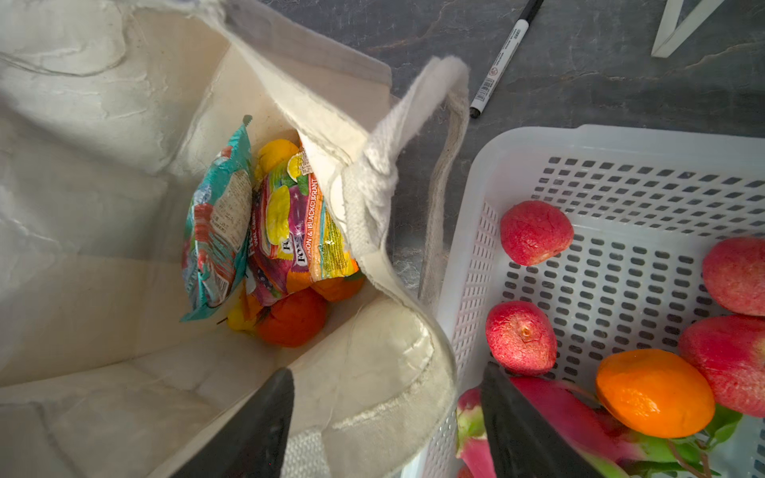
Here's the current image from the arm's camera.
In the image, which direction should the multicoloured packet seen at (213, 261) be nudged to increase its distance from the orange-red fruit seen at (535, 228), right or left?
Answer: left
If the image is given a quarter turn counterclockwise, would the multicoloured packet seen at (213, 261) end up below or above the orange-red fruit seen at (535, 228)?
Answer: below
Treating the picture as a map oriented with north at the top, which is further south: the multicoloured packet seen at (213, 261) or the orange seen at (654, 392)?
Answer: the orange
